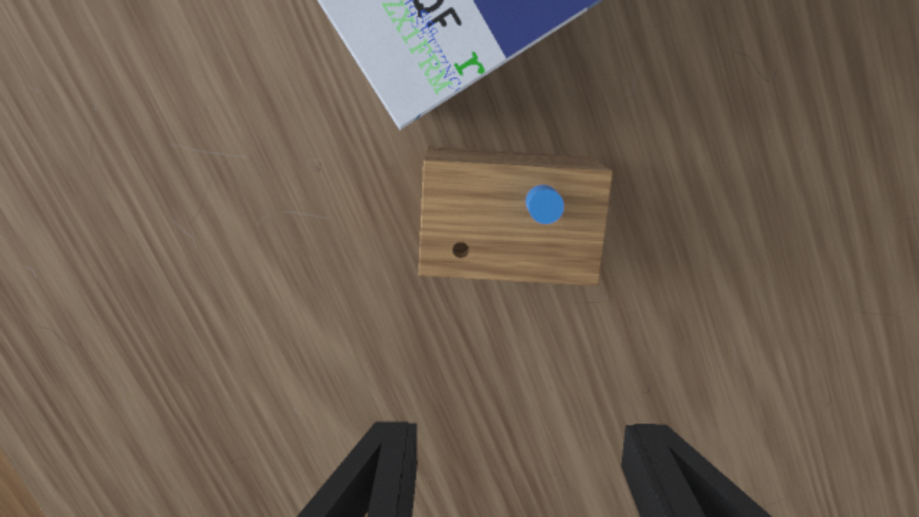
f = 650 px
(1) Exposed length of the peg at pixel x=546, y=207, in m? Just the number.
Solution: 0.010
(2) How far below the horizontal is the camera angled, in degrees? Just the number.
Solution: 74
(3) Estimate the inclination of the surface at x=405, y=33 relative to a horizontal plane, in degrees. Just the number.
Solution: 0
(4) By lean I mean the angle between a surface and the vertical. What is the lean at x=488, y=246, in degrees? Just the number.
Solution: 90
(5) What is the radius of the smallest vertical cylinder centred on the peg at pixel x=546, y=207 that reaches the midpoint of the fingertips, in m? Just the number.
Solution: 0.024
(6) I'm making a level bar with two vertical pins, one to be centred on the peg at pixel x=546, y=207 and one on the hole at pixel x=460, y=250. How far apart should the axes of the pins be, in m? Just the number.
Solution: 0.035
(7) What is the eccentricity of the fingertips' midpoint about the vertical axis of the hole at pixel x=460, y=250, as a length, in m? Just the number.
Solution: 0.012
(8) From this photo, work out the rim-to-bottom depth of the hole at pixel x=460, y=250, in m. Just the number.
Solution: 0.007
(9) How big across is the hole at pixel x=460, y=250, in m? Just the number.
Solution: 0.006
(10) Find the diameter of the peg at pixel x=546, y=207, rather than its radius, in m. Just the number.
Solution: 0.012
